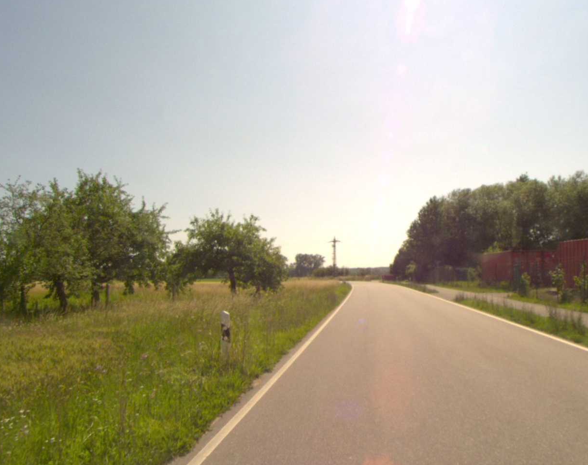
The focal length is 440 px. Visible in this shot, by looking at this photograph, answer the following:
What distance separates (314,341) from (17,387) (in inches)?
263

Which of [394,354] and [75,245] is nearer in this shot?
[394,354]

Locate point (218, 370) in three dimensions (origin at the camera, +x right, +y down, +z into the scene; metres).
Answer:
(-1.09, 2.12, 6.84)

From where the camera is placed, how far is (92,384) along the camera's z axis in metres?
6.49

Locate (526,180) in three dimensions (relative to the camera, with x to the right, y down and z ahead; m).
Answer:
(39.55, -8.93, 70.07)

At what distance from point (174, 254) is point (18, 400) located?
2064cm

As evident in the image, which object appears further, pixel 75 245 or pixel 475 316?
pixel 75 245

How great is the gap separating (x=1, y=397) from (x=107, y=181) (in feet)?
86.3

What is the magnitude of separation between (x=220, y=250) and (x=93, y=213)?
22.0ft

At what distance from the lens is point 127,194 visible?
1201 inches

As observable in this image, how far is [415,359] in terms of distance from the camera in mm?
8195

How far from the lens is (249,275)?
23.4m

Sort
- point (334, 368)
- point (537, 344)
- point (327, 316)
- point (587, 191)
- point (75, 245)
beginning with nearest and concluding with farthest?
1. point (334, 368)
2. point (537, 344)
3. point (327, 316)
4. point (75, 245)
5. point (587, 191)

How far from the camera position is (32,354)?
716 centimetres

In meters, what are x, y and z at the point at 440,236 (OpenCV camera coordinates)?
(22.41, 0.55, 63.52)

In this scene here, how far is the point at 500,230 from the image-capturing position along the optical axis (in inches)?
2540

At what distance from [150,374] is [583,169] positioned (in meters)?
65.4

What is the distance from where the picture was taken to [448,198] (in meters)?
71.9

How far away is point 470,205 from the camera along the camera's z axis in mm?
65250

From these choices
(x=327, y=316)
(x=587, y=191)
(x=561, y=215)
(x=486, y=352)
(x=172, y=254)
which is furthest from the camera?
(x=561, y=215)

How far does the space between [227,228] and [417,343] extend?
17.4 metres

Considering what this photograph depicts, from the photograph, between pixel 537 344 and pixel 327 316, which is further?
pixel 327 316

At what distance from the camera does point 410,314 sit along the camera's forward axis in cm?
1697
